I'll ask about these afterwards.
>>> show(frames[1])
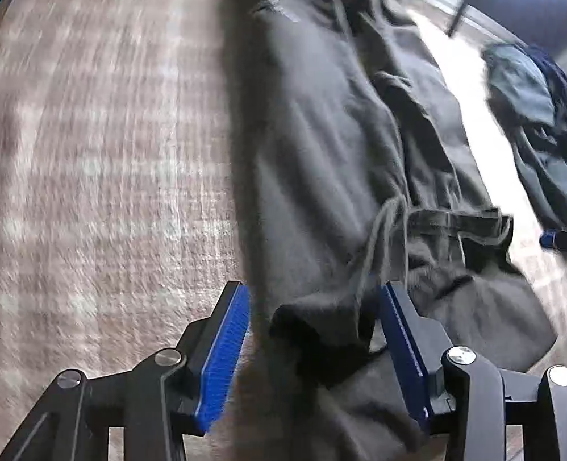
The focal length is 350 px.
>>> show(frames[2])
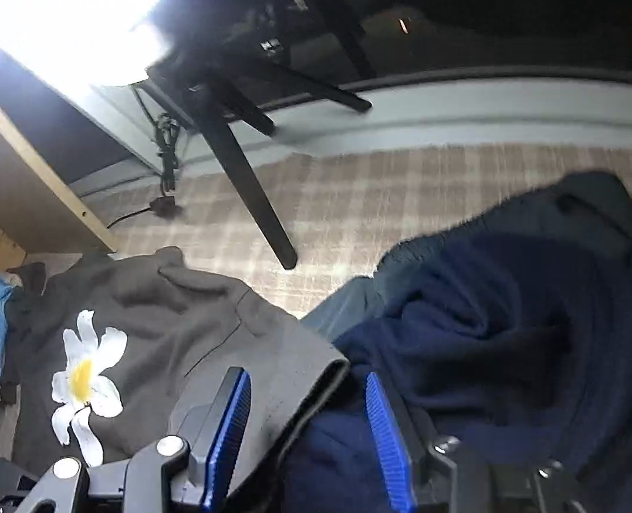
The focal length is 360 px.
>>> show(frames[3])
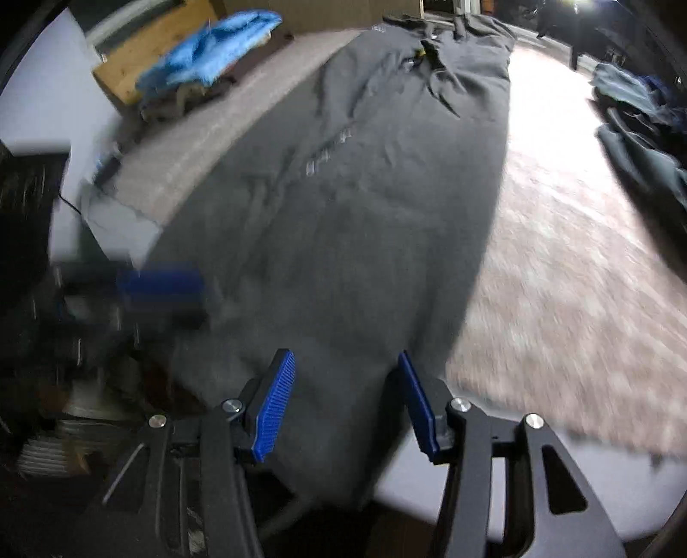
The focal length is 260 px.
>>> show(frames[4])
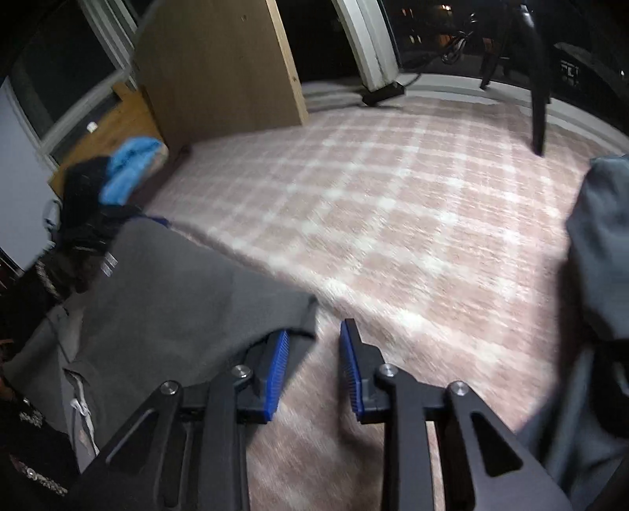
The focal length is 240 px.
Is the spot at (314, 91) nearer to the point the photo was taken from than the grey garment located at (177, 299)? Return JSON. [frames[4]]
{"result": false}
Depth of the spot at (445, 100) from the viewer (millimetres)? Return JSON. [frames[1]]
{"result_mm": 299}
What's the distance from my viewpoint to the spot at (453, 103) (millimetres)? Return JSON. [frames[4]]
{"result_mm": 226}
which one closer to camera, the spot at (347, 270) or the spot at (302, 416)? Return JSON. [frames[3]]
{"result": "spot at (302, 416)"}
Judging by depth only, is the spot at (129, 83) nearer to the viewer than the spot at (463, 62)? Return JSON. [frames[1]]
{"result": true}
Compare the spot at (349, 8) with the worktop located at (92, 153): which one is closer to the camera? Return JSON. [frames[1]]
{"result": "worktop located at (92, 153)"}
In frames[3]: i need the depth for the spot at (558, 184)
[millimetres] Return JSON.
{"result_mm": 125}
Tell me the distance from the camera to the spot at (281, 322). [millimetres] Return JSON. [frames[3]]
{"result_mm": 143}
